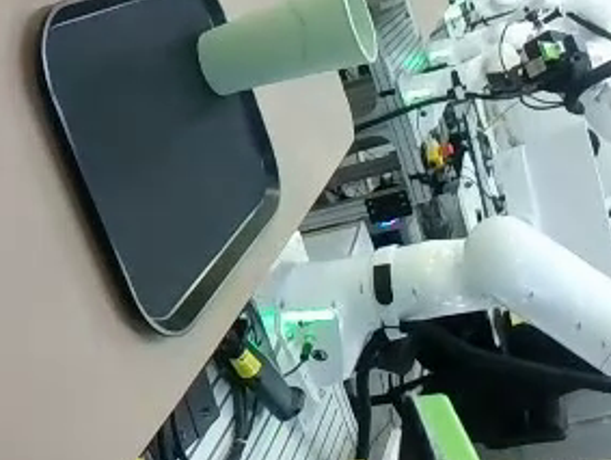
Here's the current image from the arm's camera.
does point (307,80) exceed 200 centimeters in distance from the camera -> No
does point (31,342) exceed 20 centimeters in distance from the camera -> Yes
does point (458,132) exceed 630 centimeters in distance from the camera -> No
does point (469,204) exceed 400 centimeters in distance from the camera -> No
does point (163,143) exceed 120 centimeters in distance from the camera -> No
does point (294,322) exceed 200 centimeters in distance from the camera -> No
